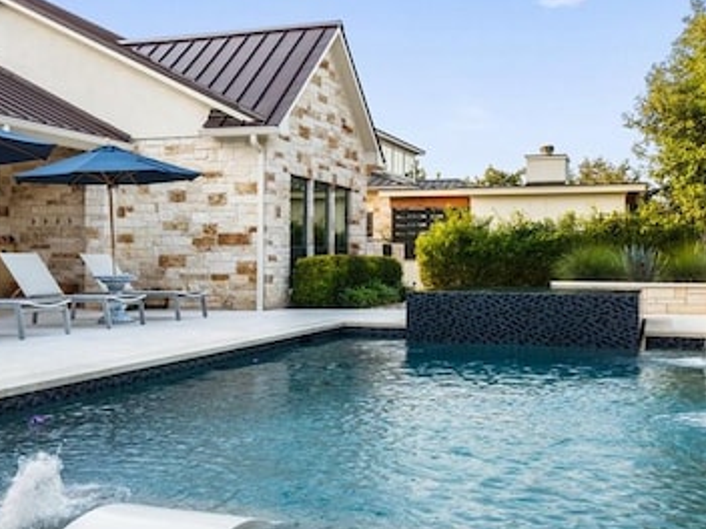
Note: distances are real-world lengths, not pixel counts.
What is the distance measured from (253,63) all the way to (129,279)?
242 inches

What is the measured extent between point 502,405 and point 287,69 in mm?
10895

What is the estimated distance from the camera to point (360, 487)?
458cm

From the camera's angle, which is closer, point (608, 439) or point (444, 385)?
point (608, 439)

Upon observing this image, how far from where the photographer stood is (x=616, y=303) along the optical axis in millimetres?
10921

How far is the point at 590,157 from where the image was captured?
42.1 meters

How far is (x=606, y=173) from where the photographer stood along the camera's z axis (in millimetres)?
41133

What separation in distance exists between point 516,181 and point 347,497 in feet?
112

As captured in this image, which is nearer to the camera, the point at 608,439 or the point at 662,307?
the point at 608,439

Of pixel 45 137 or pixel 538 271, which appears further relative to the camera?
pixel 538 271

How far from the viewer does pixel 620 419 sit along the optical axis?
6.31 meters

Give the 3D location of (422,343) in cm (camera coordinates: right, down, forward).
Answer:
(95, 109, 1165)

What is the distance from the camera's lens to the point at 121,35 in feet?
66.0

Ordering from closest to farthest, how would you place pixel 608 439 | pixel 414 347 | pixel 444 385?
pixel 608 439
pixel 444 385
pixel 414 347

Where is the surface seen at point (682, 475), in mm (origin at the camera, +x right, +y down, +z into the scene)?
(1865, 1197, 4775)

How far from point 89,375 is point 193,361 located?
174cm

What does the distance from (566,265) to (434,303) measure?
3.90 m

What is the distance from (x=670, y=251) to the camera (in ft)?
49.8

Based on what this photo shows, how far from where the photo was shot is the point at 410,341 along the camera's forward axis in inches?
466

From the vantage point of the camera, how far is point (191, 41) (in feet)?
58.7

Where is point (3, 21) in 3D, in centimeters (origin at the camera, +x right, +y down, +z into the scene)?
(-650, -452, 1572)

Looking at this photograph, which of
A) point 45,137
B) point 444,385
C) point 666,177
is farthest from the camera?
point 666,177

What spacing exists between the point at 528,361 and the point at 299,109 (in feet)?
26.2
